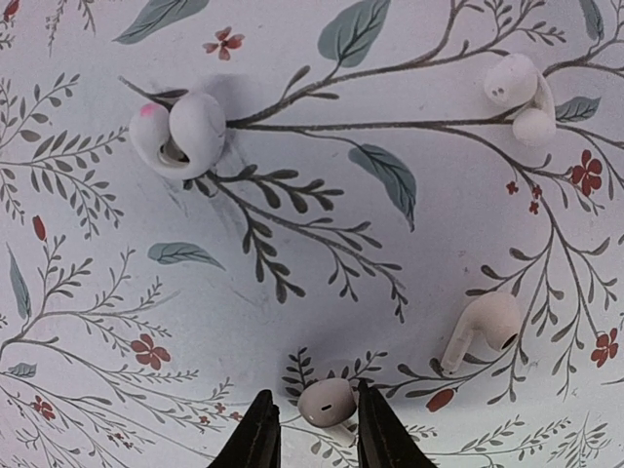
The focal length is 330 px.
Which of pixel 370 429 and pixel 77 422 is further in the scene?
pixel 77 422

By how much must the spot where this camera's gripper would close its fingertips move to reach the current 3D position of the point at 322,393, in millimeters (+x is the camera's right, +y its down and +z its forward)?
(1, -3, 0)

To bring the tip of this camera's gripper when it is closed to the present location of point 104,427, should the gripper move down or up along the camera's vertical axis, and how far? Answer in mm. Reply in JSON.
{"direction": "down", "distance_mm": 33}

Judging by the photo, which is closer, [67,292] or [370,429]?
[370,429]

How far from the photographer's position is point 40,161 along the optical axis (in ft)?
0.30

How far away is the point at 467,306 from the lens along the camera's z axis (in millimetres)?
94

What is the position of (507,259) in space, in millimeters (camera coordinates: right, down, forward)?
(61, 9, 92)

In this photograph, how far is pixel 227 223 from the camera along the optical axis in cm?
9.2

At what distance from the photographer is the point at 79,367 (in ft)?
0.34

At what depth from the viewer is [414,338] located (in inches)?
3.79

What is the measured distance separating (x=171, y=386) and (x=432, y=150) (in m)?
0.12

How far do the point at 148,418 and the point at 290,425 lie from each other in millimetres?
57

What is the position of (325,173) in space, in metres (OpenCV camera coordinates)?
(0.003, -0.016, 0.089)

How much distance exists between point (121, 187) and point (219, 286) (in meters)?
0.04

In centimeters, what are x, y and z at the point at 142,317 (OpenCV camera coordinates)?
(-5.6, 2.8, 9.8)

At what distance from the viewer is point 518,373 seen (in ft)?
0.32

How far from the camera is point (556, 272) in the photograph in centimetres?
9.2

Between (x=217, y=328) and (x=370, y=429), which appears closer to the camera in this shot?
(x=370, y=429)

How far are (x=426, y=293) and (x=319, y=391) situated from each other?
4.4cm

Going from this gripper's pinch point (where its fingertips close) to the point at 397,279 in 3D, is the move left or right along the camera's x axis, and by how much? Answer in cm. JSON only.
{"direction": "right", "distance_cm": 2.3}

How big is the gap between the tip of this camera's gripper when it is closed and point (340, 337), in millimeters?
22

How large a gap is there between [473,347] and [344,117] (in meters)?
0.08

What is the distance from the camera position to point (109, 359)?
0.10 m

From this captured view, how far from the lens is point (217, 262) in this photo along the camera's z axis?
94 mm

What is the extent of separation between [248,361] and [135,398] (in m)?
0.05
